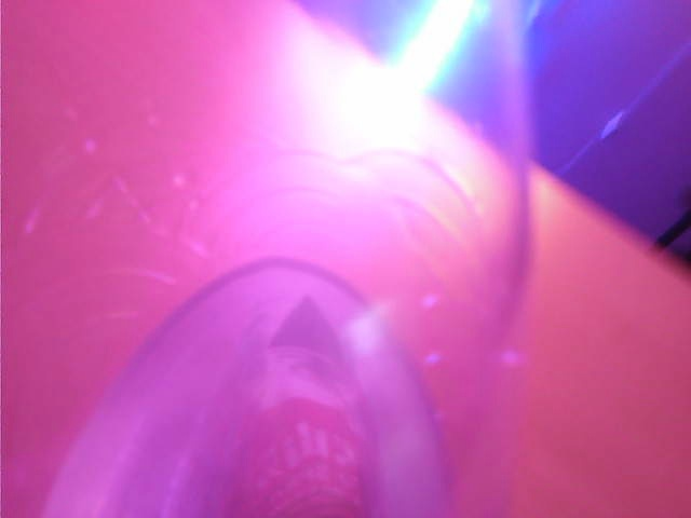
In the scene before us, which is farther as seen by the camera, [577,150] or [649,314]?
[577,150]

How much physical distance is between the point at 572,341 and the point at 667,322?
0.488 feet

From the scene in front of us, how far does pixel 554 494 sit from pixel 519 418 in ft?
0.157

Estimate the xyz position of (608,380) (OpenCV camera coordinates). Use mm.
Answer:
(198, 95, 381)

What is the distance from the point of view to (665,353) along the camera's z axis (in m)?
0.436

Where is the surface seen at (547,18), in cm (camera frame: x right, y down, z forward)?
(58.8, -71.5, 147.8)

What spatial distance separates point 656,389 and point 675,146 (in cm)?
135.8

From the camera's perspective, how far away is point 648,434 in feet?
1.169

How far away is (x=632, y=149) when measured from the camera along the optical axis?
152.4 centimetres

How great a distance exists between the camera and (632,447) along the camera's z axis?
0.341 meters

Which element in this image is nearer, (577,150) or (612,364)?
(612,364)

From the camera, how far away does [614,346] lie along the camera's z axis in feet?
1.357

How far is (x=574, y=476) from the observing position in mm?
305

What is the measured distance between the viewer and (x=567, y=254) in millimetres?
487

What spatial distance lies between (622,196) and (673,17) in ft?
1.735

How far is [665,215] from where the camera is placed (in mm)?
1560

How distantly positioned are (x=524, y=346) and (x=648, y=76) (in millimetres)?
1410

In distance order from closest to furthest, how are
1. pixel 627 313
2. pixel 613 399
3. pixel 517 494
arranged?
pixel 517 494
pixel 613 399
pixel 627 313

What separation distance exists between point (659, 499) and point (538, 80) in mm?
1494

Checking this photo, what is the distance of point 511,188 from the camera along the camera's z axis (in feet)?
1.774

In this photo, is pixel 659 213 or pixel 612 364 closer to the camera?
pixel 612 364

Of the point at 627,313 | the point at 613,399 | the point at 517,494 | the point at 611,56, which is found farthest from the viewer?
the point at 611,56

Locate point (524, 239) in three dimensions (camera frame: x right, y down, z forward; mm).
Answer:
(169, -18, 482)
